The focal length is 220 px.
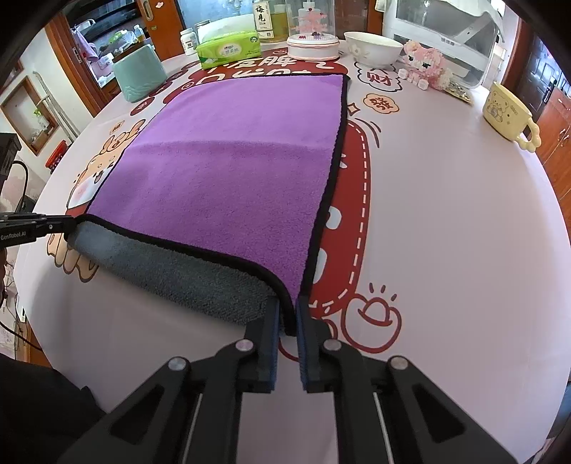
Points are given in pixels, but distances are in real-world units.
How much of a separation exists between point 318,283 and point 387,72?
40.6 cm

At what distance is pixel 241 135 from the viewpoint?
0.675 feet

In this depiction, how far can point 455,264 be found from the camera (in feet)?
0.452

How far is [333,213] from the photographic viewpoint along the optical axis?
164 mm

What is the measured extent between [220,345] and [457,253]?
19.7 cm

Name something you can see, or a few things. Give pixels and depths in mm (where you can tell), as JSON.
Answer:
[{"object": "green tissue pack", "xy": [228, 48]}, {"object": "bottle", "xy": [264, 17]}, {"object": "printed tablecloth", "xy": [446, 213], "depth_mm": 156}]

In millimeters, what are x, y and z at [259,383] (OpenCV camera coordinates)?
(-9, 48, 64)

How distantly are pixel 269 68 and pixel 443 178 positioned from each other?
1.107ft

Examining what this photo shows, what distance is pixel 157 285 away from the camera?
149 millimetres

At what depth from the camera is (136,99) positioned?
32.0 centimetres

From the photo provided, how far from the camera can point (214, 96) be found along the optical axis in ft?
0.833

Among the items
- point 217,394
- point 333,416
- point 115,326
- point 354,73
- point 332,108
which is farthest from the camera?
point 354,73

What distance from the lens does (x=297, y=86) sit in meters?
0.242

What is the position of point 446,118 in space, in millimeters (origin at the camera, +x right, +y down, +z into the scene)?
(235, -186, 215)

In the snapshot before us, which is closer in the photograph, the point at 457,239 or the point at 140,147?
the point at 457,239

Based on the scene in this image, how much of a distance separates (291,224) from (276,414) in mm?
135

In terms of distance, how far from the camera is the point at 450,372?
0.348 ft

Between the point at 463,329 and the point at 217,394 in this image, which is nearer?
the point at 217,394
